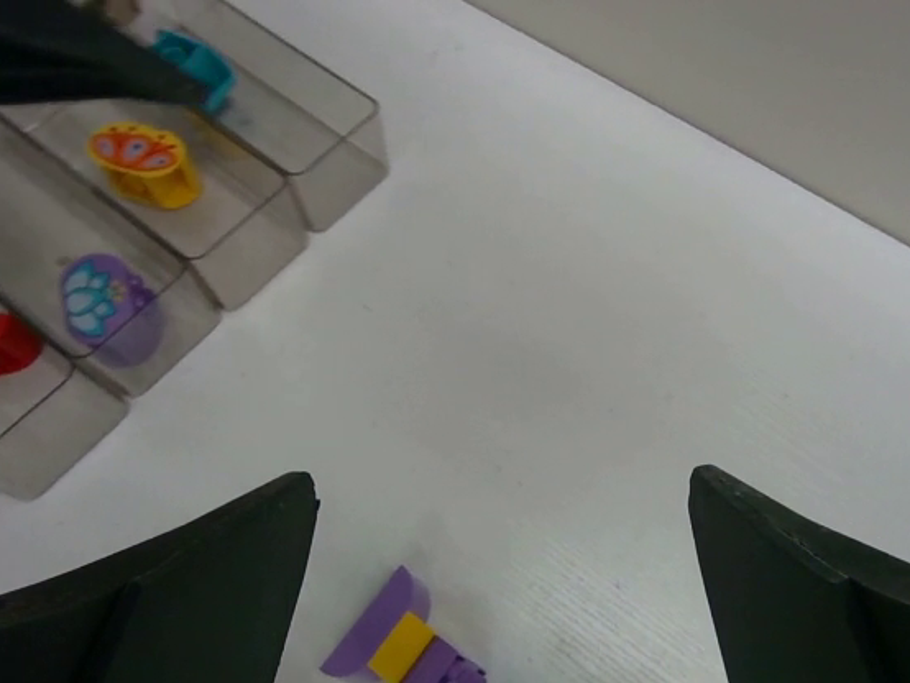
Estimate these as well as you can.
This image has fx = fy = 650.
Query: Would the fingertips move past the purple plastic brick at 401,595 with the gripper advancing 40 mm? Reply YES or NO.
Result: NO
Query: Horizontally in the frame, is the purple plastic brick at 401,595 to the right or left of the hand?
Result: Left
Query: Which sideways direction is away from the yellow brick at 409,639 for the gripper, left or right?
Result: Right
